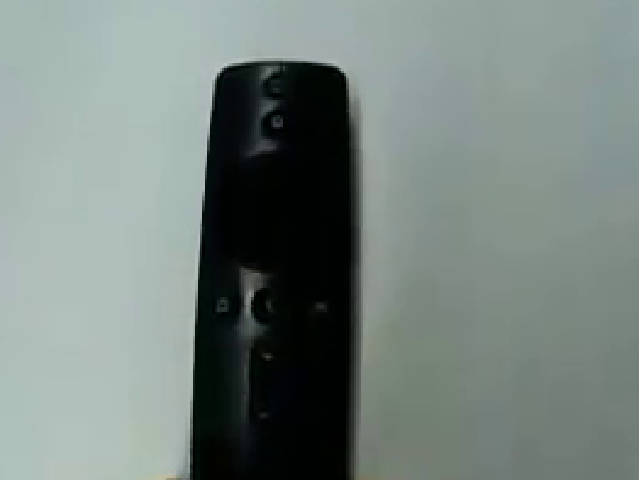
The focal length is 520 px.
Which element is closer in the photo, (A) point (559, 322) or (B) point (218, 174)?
(B) point (218, 174)

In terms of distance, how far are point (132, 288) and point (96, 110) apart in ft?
0.18

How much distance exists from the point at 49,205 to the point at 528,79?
157mm

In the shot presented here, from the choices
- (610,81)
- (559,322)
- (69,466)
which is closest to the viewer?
(69,466)

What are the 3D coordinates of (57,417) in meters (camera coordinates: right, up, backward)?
(-0.069, -0.049, -0.120)

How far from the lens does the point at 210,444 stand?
0.10 metres

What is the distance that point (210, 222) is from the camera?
11.7 cm

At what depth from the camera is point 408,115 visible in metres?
0.15

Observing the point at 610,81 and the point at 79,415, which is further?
the point at 610,81

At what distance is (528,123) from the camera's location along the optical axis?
155 millimetres

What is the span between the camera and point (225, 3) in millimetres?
154

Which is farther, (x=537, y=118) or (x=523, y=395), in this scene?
(x=537, y=118)

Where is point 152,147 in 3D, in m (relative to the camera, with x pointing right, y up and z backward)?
(-0.047, 0.026, -0.140)

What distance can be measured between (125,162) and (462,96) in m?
0.10

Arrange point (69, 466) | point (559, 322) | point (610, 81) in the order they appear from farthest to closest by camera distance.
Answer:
point (610, 81) → point (559, 322) → point (69, 466)

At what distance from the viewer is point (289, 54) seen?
0.495 ft

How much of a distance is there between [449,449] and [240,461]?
0.06m

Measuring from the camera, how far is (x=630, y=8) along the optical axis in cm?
17.6

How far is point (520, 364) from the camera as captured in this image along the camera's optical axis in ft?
0.45

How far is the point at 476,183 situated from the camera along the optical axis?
0.484ft

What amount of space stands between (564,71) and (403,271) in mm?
97

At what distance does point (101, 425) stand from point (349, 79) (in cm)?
12.3

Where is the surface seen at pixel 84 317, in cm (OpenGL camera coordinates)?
(-6.3, -2.1, -12.7)
